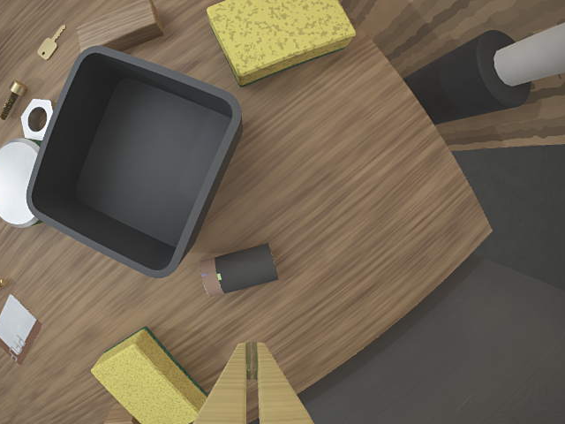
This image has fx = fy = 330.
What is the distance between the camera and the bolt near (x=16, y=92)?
23.5 cm.

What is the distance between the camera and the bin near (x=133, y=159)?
27.1 cm.

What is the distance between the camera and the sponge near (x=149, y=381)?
25.9 cm.

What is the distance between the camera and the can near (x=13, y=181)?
22.8 cm.

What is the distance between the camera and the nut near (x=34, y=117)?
24.7 cm.

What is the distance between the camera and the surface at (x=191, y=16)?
26.3 cm.

